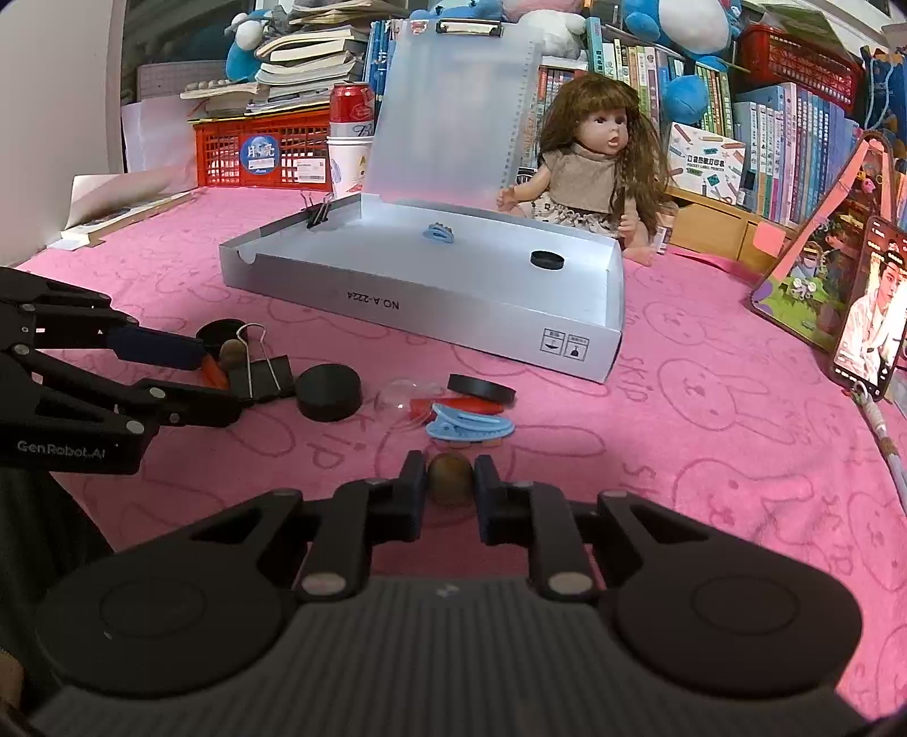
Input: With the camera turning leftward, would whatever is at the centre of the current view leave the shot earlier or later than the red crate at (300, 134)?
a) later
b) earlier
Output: b)
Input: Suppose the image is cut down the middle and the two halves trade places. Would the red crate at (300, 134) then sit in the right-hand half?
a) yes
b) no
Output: a)
